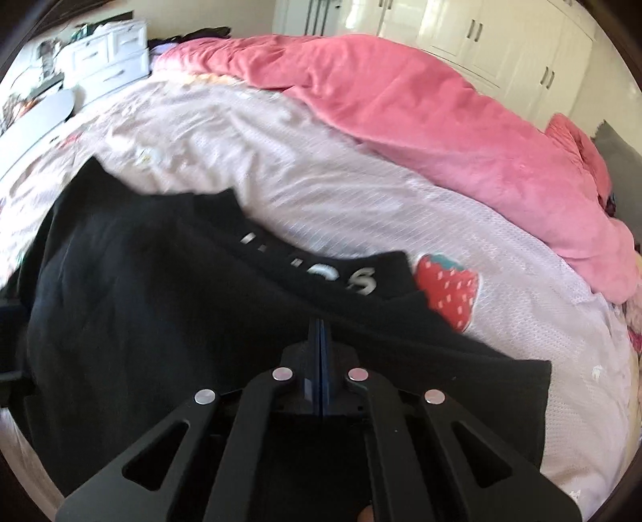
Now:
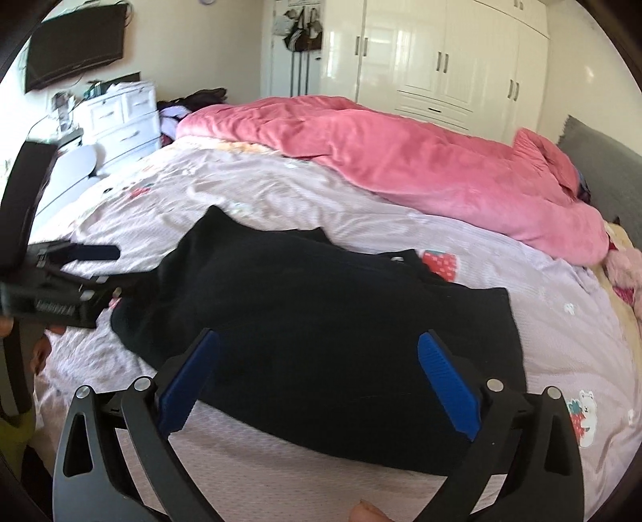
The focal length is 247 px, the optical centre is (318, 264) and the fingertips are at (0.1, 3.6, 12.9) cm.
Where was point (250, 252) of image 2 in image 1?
[103, 241]
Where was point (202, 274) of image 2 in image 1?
[45, 275]
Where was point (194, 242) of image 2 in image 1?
[54, 218]
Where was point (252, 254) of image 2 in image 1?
[103, 246]
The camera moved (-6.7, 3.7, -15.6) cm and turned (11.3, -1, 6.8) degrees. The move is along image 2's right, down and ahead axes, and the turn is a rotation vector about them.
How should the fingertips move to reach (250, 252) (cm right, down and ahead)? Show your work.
Match in image 1: (103, 241)
Lens distortion: too large to triangulate
Estimated depth ≈ 27.9 cm
Right of the camera ≈ -8.0 cm
Down from the camera ≈ -1.4 cm
Offset = (right, down, depth) − fingertips = (-8.0, -1.4, 27.9) − (0.1, 3.6, 12.9) = (-8.1, -5.0, 15.0) cm
Would the fingertips close on that exact spot? no
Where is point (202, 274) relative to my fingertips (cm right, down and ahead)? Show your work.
Match in image 1: (45, 275)
Lens distortion: too large to triangulate
Estimated depth ≈ 25.0 cm
Right of the camera ≈ -12.8 cm
Down from the camera ≈ 1.1 cm
Offset = (right, down, depth) − fingertips = (-12.8, 1.1, 25.0) − (0.1, 3.6, 12.9) = (-12.9, -2.5, 12.1) cm
Would the fingertips close on that exact spot? no
